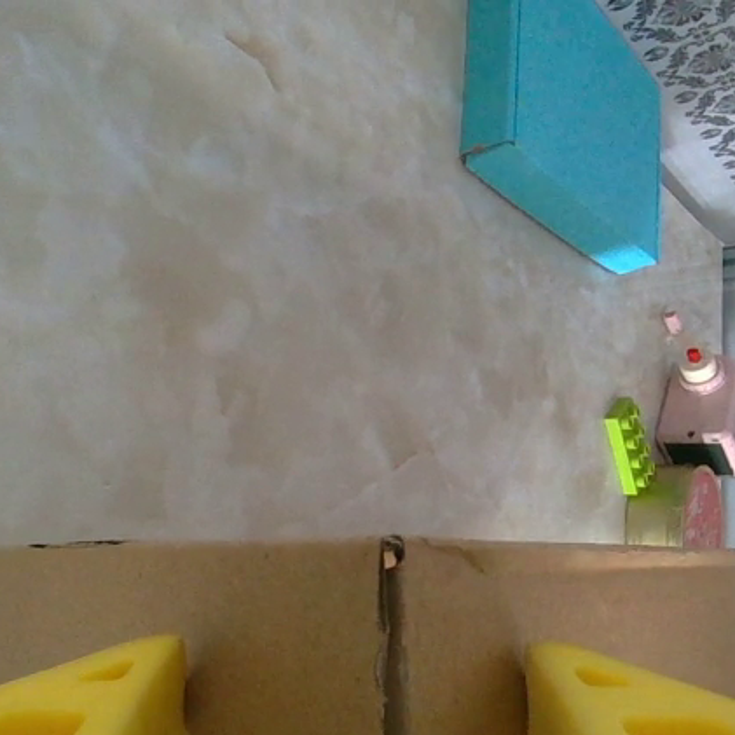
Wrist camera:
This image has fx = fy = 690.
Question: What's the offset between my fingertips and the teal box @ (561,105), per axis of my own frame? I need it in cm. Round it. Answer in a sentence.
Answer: Your fingertips get to the teal box if you move the hand 11 cm right, 7 cm up and 34 cm forward.

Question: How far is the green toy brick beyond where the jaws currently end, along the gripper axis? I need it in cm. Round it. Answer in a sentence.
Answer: Counting only the direction the gripper points, the green toy brick is ahead of the jaw tips by 35 cm.

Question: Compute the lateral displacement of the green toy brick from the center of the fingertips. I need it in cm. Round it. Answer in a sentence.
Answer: I need to move sideways to line up with the green toy brick, and the move is 20 cm right.

